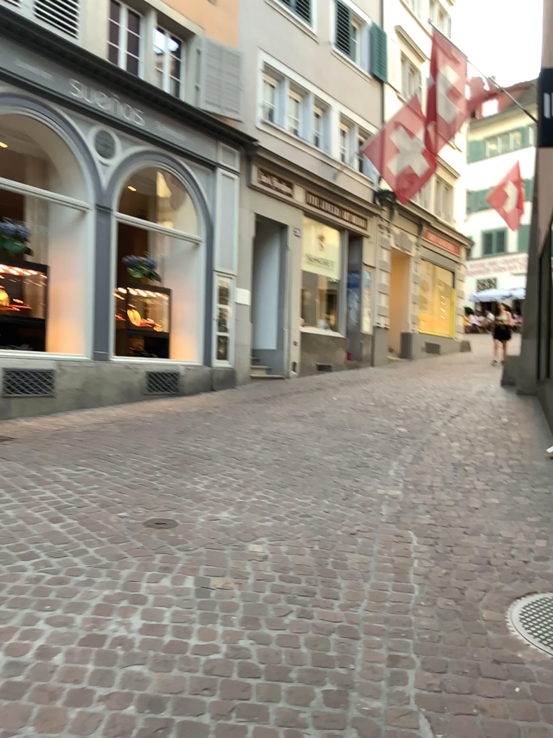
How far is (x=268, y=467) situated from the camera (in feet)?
15.9

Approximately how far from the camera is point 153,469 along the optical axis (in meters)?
4.48

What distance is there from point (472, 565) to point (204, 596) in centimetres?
138

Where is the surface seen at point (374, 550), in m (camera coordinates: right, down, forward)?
(0.52, 1.00, 3.25)

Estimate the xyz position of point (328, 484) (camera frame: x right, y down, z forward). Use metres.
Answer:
(0.38, 0.90, 4.45)

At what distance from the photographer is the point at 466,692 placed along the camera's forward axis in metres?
2.06

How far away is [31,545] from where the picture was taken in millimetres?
2967

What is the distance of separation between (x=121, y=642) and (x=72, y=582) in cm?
53

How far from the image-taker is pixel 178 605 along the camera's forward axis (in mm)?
2500

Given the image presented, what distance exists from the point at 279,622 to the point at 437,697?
26.3 inches

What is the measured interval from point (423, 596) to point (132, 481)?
218cm

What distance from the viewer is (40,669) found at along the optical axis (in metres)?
2.02

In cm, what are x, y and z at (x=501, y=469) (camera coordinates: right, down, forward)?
(178, 86, 483)

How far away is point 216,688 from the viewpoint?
6.55 ft

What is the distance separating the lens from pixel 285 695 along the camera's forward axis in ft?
6.57

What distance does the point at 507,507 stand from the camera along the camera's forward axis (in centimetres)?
394
